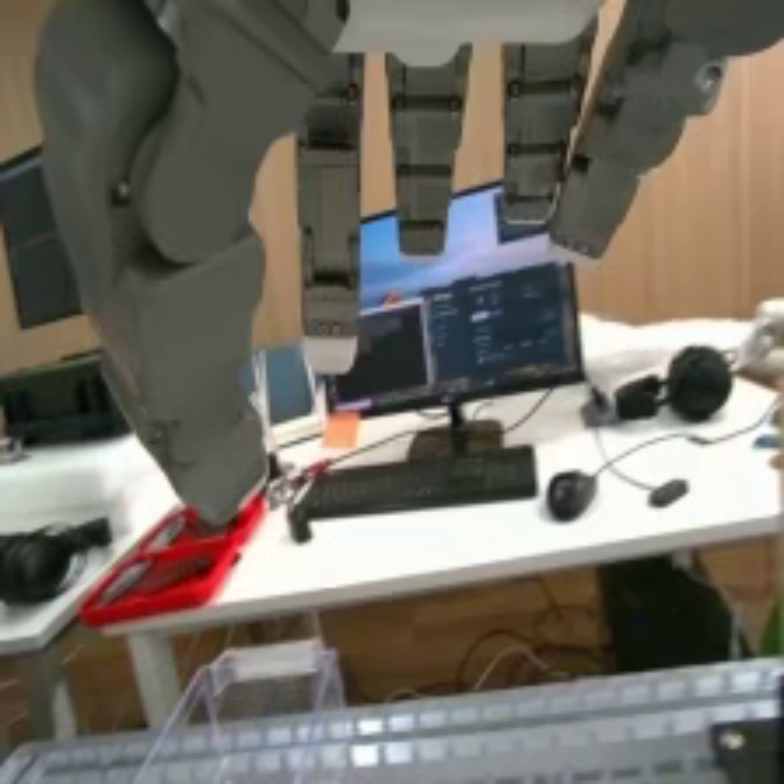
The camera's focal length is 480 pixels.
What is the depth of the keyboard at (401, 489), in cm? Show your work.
Actual size ≈ 41.9 cm
Edge pixels: (291, 511), (532, 465)
Size in the image = √((532 − 291)² + (511 − 465)²) = 245 px
Distance = focal length × actual size / size in the image = 480 × 41.9 / 245 = 82.1 cm
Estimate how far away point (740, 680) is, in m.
0.333
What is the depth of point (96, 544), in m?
0.895
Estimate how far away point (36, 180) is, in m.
1.282
